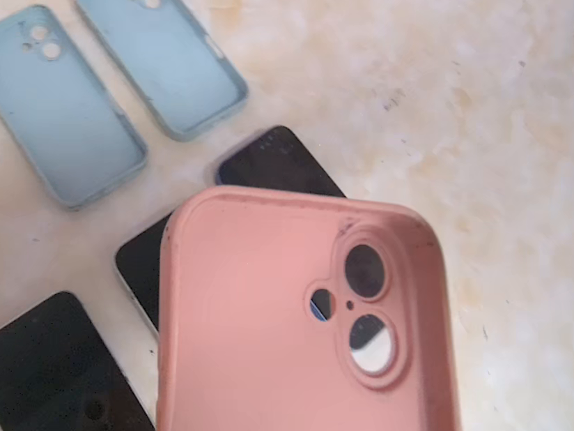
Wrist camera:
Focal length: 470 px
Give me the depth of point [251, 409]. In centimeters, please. Roughly 10.5 centimeters from the viewpoint.
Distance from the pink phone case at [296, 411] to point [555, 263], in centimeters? Somewhere around 35.1 centimeters.
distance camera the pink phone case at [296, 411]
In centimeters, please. About 11.2 centimeters.
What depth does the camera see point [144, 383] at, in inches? 10.4 inches, roughly.
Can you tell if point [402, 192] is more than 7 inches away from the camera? Yep
